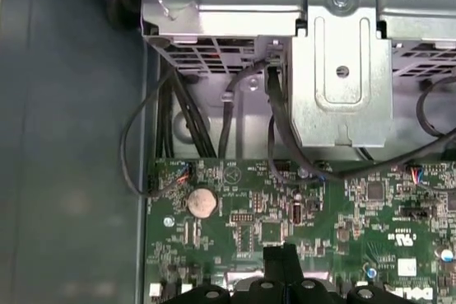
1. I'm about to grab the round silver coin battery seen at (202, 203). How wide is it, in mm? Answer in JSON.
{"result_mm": 20}
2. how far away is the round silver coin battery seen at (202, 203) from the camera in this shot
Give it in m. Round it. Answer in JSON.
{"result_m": 0.23}
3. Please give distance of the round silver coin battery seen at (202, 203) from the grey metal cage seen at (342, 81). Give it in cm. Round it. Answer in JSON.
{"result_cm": 13}
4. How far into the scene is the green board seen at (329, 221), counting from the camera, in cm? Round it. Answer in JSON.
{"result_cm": 23}
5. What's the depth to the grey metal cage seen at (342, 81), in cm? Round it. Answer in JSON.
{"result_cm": 16}
